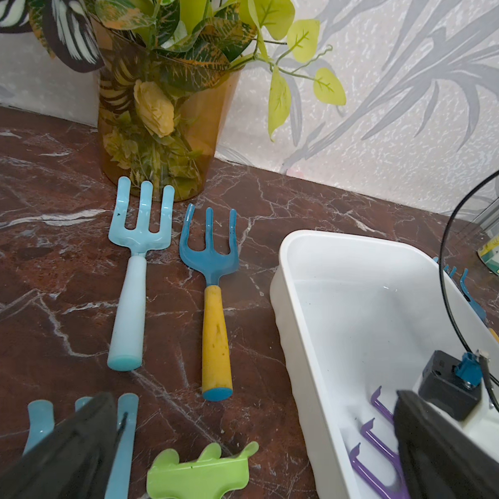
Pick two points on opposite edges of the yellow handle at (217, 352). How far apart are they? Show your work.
True size ≈ 10.2 cm
Edges: (217, 285), (217, 401)
Size in pixels = 401 - 285 = 116 px
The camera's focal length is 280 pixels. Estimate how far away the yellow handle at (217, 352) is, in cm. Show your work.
Depth = focal length · true size / size in pixels = 280 · 10.2 / 116 = 24.6 cm
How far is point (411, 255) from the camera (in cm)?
38.6
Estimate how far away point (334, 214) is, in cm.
50.7
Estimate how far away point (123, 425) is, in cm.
20.3
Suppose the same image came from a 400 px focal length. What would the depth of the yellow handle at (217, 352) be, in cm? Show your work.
Depth = focal length · true size / size in pixels = 400 · 10.2 / 116 = 35.2 cm
